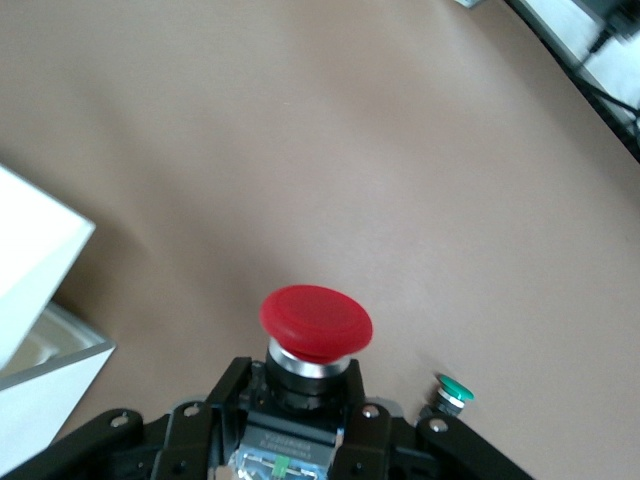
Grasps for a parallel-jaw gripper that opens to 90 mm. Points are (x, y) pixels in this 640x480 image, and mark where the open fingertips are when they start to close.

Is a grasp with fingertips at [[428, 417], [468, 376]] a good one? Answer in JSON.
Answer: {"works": true}

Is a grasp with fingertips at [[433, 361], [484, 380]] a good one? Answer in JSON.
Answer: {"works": false, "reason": "slips"}

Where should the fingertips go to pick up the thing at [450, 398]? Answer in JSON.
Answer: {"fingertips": [[426, 387], [466, 404]]}

